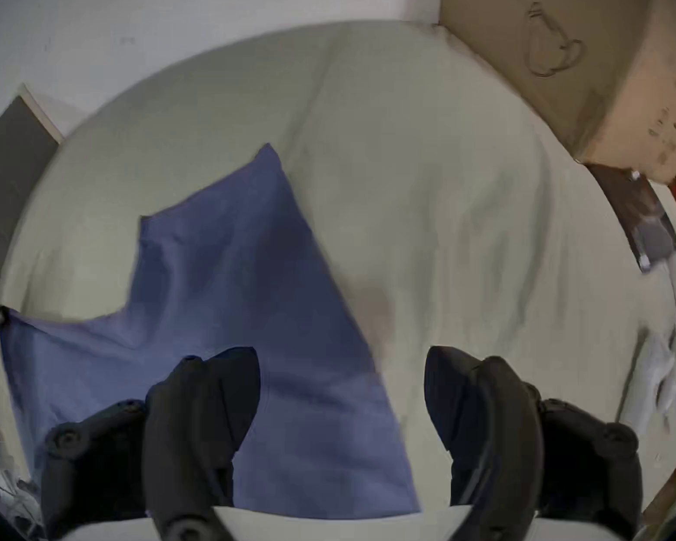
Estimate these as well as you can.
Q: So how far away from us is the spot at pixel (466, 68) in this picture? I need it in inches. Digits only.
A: 11.2
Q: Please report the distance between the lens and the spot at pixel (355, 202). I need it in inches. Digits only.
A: 7.7
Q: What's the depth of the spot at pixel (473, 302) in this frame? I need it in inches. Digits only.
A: 6.3
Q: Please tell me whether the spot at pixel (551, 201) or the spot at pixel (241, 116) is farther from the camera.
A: spot at pixel (241, 116)
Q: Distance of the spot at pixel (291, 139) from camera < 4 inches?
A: no
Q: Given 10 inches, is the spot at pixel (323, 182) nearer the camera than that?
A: yes
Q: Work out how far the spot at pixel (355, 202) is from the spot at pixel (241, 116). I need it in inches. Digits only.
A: 8.2
